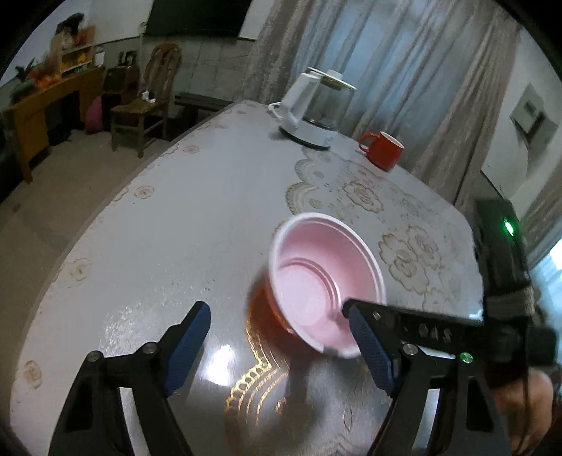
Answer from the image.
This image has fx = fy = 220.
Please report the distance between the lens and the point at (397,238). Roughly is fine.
34 cm.
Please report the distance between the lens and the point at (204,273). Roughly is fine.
19 cm.
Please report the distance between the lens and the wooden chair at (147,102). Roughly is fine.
126 cm.
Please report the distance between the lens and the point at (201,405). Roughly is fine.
12 cm.
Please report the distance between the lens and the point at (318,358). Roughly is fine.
17 cm.
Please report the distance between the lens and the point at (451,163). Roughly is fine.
117 cm.
